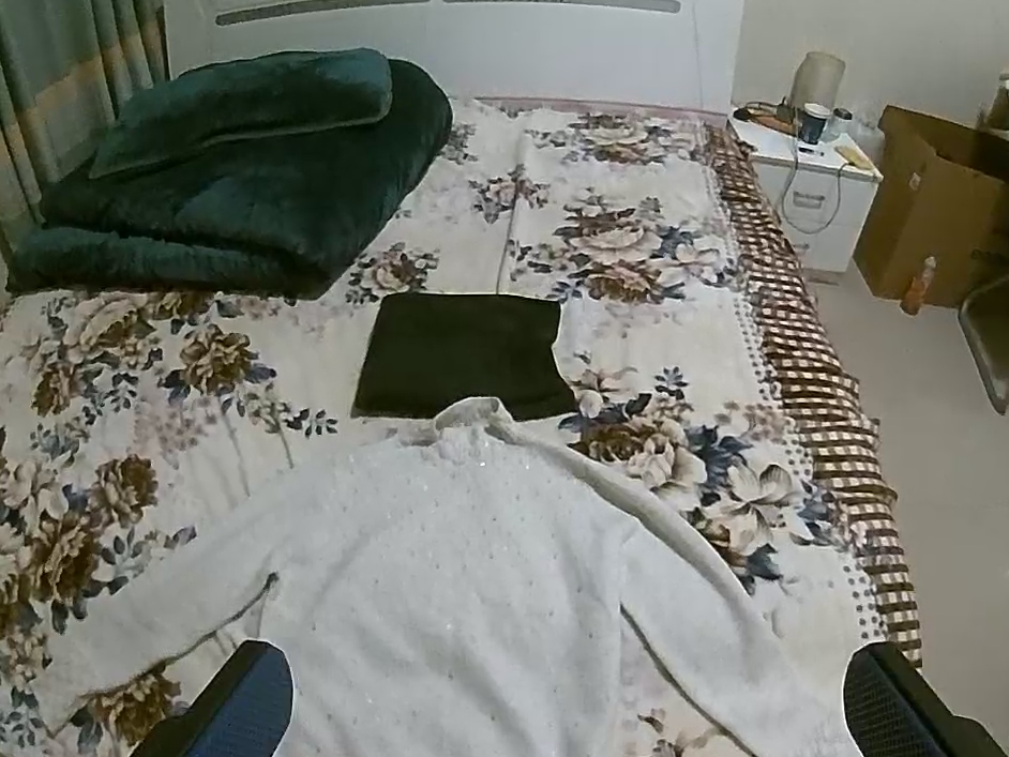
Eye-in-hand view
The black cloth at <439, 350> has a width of twenty-eight centimetres.
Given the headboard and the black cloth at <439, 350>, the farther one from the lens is the headboard.
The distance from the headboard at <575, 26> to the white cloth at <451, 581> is one hundred sixty-two centimetres.
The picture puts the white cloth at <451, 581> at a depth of seventy-seven centimetres.
